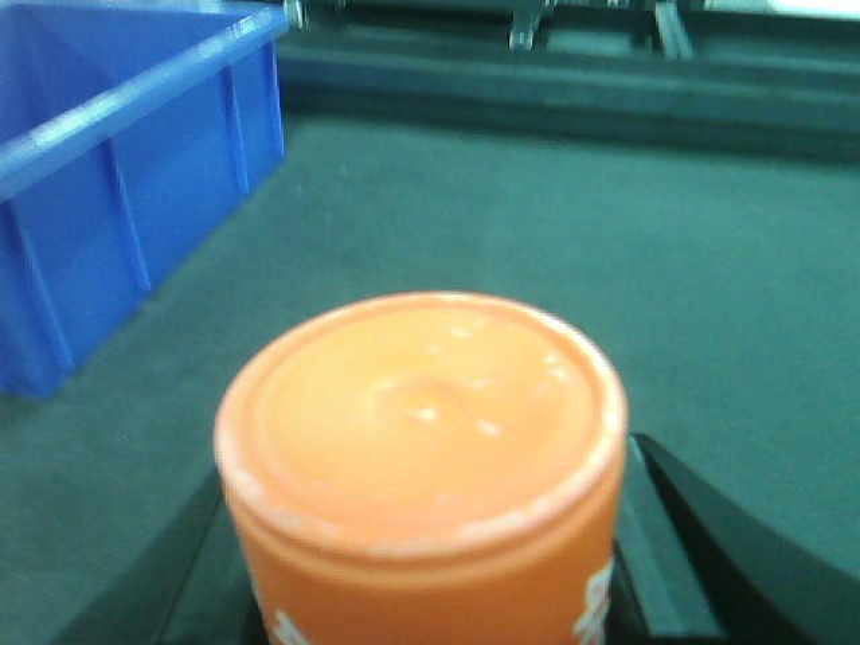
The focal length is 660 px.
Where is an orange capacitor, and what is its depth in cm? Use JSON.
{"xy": [423, 430], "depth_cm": 7.8}
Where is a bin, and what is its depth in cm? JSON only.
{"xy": [109, 176], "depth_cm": 48.5}
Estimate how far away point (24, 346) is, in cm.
43.6
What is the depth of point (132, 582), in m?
0.077
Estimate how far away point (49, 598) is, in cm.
34.5
